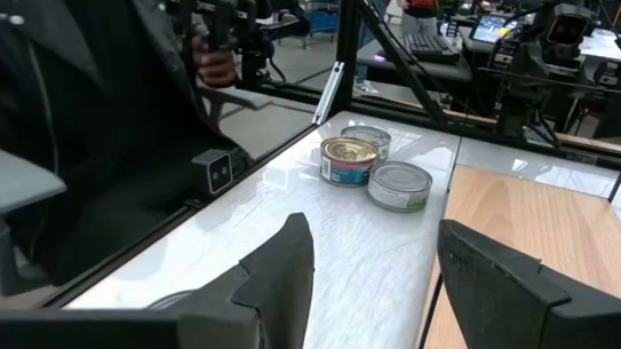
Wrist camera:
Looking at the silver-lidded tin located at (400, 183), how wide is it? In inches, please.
Close to 3.1 in.
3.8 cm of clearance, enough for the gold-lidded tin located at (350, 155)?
no
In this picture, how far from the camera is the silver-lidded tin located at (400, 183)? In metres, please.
That's 0.486 m.
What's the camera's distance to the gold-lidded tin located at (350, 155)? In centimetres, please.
It's about 53.0 cm away.
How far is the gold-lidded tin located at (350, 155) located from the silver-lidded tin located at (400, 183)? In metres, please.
Roughly 0.087 m in a straight line.
